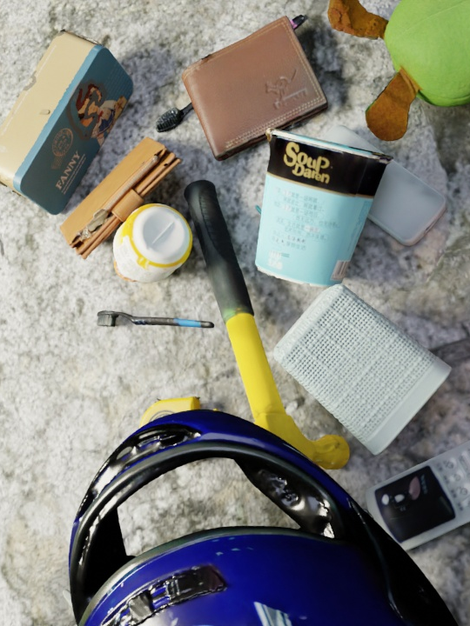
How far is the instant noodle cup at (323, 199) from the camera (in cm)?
69.1
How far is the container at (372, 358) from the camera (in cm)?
64.2
